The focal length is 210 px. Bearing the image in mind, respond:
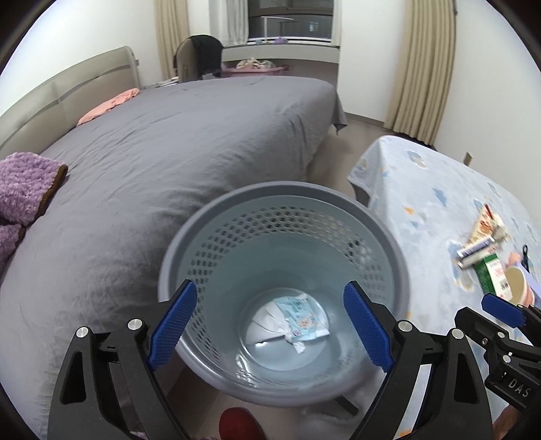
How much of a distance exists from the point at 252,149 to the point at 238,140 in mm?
35

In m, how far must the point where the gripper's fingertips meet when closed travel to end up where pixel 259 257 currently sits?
0.23

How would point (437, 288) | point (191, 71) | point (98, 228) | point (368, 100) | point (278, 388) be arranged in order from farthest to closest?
point (368, 100) → point (191, 71) → point (98, 228) → point (437, 288) → point (278, 388)

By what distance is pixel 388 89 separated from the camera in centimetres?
139.9

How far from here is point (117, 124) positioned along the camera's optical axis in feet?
2.05

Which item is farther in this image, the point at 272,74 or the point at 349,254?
the point at 272,74

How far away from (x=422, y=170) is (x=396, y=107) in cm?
163.9

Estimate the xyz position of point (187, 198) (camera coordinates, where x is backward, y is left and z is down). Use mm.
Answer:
(-293, 126, -42)

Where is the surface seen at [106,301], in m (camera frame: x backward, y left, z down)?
(-0.182, 0.202, 0.092)

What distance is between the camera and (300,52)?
163.0cm

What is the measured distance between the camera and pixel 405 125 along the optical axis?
148.0cm

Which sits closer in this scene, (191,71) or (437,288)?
(437,288)

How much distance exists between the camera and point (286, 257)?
14.77 inches

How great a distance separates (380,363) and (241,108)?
0.63m

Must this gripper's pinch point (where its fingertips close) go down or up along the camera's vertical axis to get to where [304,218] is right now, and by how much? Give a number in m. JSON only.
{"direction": "up", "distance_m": 0.047}

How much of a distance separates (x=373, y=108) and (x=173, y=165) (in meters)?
2.04

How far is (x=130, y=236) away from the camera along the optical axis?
0.23 m

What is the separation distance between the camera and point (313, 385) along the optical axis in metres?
0.13

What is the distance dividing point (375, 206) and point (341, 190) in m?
0.75

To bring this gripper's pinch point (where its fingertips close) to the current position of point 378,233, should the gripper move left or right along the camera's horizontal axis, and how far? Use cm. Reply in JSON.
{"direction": "right", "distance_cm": 12.9}

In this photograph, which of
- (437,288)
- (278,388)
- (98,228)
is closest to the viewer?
(278,388)

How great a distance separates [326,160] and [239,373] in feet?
4.24

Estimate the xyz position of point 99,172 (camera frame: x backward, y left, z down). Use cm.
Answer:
(-33.1, 37.9, -12.0)

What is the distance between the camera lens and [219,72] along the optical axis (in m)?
1.54

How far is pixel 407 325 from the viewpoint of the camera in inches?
2.57

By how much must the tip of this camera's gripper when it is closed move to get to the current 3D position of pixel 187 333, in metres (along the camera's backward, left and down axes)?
(-0.033, 0.078, 0.065)

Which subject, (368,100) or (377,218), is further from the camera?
(368,100)
